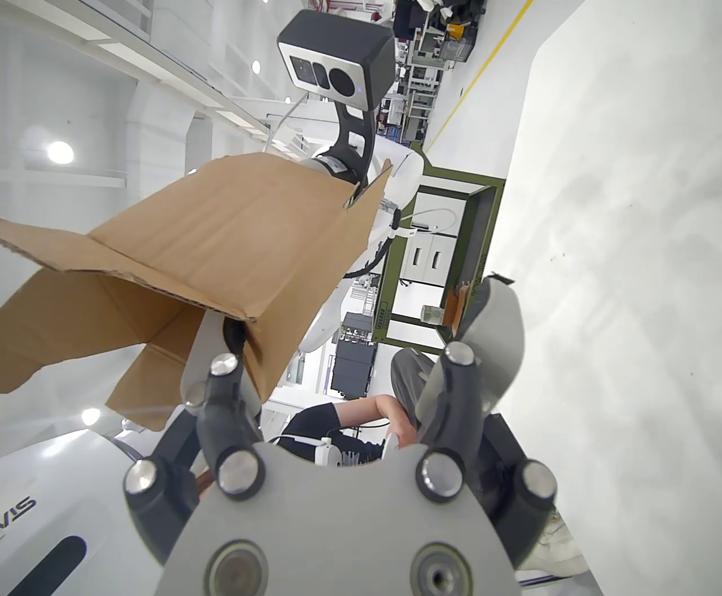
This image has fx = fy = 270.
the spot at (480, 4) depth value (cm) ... 226.3
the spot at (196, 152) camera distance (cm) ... 388.5
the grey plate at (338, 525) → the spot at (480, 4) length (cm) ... 373.9
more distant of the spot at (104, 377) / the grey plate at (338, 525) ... spot at (104, 377)
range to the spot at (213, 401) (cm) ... 7.7
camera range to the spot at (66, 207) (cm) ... 282.7
